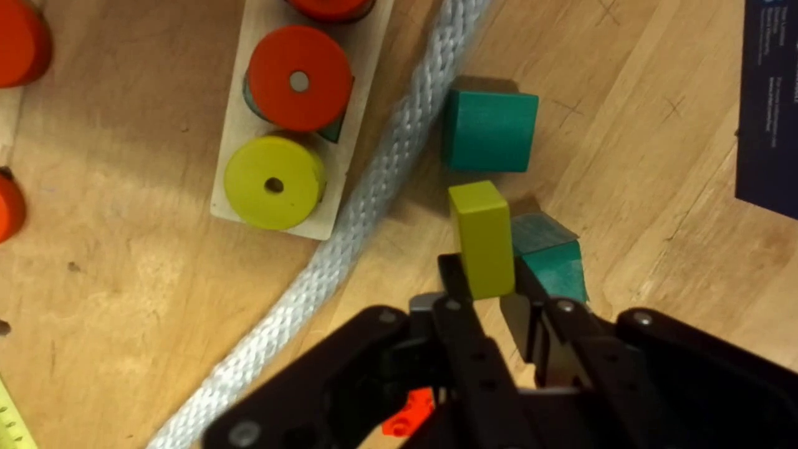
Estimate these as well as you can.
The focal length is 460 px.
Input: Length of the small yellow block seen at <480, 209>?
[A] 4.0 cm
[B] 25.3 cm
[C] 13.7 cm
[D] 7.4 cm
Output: A
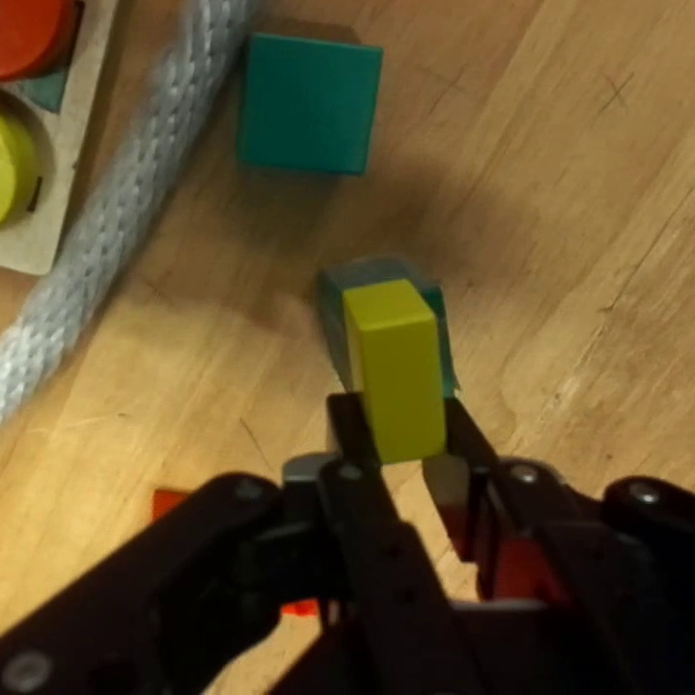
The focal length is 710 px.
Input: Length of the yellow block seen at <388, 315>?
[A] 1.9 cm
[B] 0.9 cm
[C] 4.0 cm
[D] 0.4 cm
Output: C
